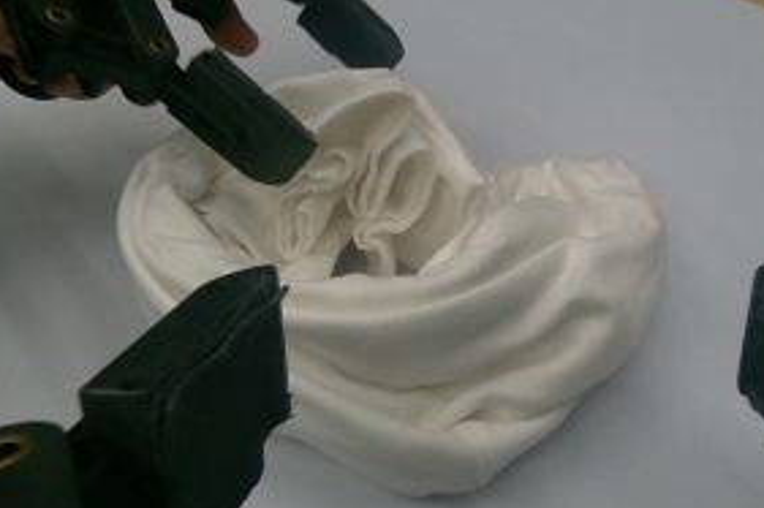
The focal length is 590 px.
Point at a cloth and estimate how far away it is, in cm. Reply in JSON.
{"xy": [433, 300], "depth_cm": 16.0}
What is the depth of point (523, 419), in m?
0.172
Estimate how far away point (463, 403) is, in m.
0.171
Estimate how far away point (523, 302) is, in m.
0.168
